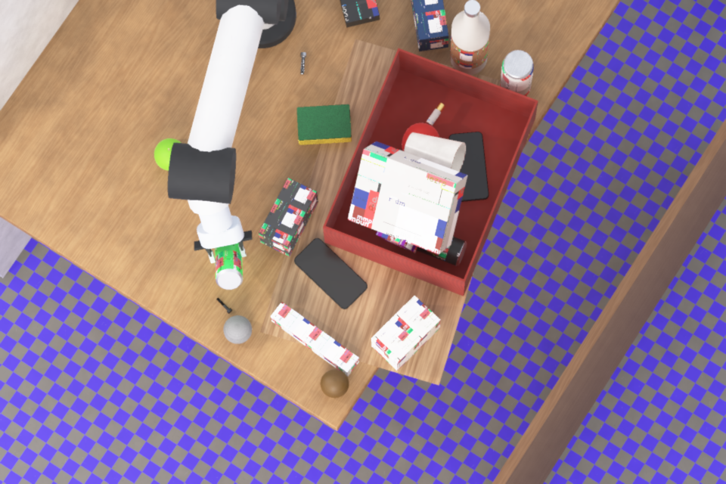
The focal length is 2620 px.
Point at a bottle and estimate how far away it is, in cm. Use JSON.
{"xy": [470, 39], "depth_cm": 516.3}
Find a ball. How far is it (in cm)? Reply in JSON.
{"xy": [237, 329], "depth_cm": 517.1}
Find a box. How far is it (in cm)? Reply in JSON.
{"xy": [407, 197], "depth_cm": 510.2}
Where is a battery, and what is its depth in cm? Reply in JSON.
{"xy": [435, 114], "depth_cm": 527.9}
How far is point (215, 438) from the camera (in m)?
5.96
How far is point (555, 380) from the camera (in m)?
5.98
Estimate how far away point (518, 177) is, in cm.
610.2
